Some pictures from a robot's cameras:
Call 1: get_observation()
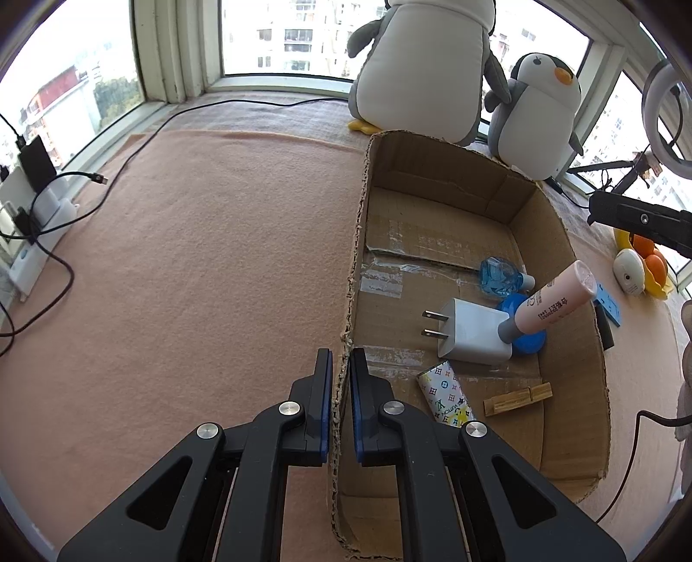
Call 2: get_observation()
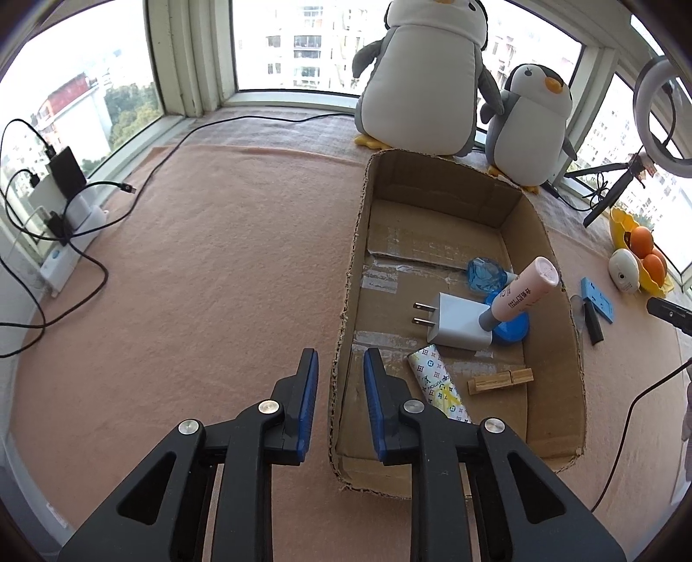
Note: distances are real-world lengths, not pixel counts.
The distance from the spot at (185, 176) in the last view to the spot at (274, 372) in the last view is 28.4 centimetres.
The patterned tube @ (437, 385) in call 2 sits 16.0 centimetres from the camera.
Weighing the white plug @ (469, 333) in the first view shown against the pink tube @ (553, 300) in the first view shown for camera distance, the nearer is the pink tube.
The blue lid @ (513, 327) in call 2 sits 18.7 centimetres from the camera.
